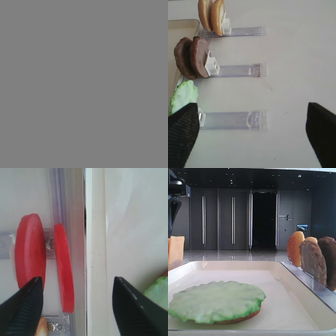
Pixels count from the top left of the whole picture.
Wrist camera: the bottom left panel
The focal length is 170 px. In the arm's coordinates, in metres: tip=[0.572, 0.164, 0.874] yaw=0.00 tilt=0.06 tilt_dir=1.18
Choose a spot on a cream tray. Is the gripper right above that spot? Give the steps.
Cream tray: at (95, 255)
Going straight down, the gripper lands at: (74, 244)
Offset right in the picture ≈ 0.026 m
Offset up in the picture ≈ -0.015 m
Picture right, in the arm's axes = (cos(yaw), sin(yaw)) = (cos(0.00), sin(0.00)) = (1.000, 0.000)
Picture up, in the arm's axes = (-sin(yaw), cos(yaw)) = (0.000, 1.000)
Move = offset right · picture right + offset up · picture up = 0.026 · (1.000, 0.000) + (-0.015) · (0.000, 1.000) = (0.026, -0.015) m
Goal = tip + move = (0.572, 0.164) + (0.026, -0.015) = (0.598, 0.149) m
Distance to move = √(0.026² + (-0.015)²) = 0.030 m
Lined up (within 0.02 m)? 0.030 ≥ 0.02, so no
